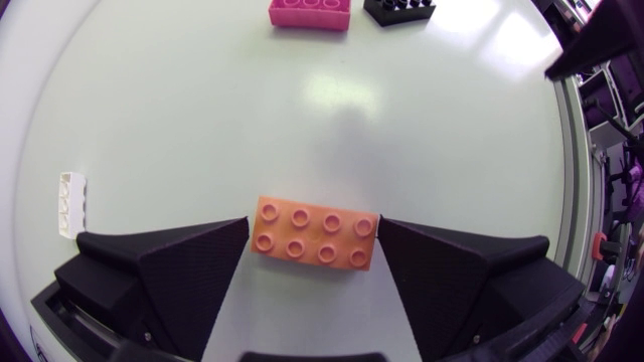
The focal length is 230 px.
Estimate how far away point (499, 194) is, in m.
0.13
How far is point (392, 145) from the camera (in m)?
0.14
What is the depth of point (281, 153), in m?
0.14
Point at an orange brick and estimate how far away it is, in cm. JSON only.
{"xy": [305, 232], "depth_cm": 10.9}
